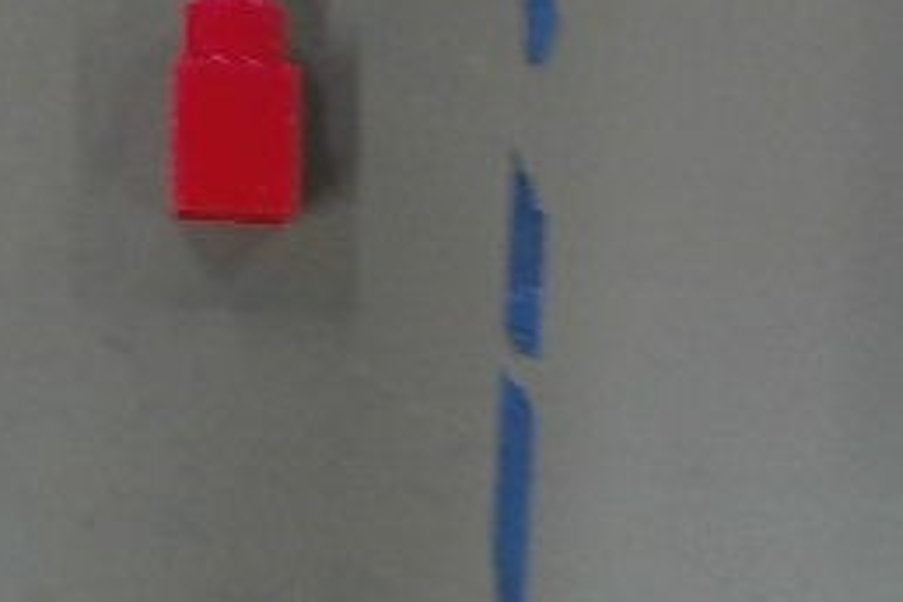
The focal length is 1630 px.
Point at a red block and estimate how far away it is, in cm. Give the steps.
Location: (232, 166)
Opposite edges: (176, 105), (299, 105)
Span in the image = 299 - 176 = 123 px
Real span ≈ 3.0 cm
Distance from the camera = focal length · real span / span in the image = 1630 · 3.0 / 123 = 39.8 cm
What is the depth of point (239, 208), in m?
0.402
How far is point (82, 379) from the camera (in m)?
0.434
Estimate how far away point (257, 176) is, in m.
0.401
